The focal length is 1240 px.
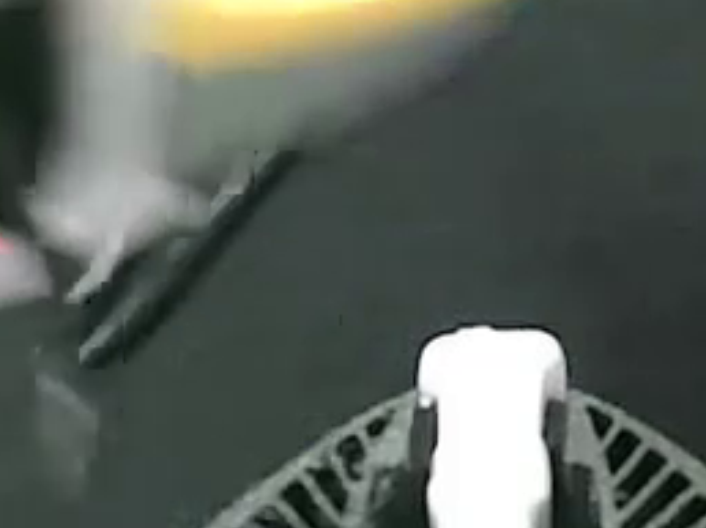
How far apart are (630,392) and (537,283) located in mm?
31

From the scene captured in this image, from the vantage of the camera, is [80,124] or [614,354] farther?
[614,354]

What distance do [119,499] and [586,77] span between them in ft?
0.425

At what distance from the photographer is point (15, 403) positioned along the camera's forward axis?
0.889ft

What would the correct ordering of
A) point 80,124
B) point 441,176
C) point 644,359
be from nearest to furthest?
point 80,124 → point 644,359 → point 441,176

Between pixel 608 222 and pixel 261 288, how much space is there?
74 millimetres

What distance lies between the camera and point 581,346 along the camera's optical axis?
0.768ft

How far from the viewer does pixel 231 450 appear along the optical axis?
247 mm

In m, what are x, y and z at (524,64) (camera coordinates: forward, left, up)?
(0.276, -0.038, 0.045)

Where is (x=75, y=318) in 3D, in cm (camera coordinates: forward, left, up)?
(27.8, 5.8, -1.1)

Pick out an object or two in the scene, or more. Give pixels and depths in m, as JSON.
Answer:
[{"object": "white plug", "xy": [493, 469], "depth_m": 0.117}]

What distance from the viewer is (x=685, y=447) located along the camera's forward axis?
0.217 m

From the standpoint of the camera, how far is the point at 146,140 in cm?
14.5

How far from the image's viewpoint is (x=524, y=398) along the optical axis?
0.408 ft

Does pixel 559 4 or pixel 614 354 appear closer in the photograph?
pixel 614 354

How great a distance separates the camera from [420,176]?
26.8cm

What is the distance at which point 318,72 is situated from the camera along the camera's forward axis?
15.2cm

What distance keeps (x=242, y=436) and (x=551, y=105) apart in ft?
0.313
